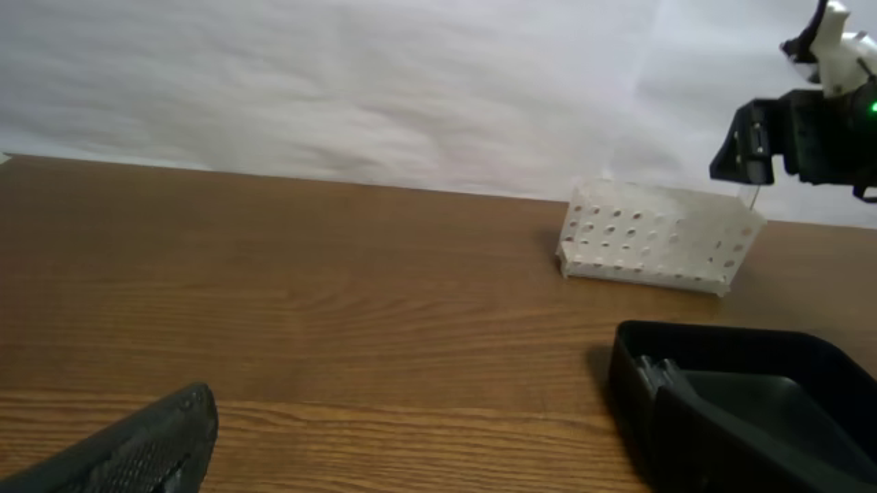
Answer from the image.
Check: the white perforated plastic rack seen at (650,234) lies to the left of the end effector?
No
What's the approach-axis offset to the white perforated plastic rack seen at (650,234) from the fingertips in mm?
359 mm
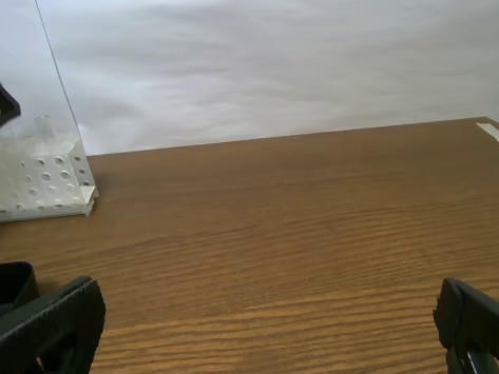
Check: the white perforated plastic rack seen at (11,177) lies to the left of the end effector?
Yes
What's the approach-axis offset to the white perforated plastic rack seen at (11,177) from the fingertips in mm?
264 mm
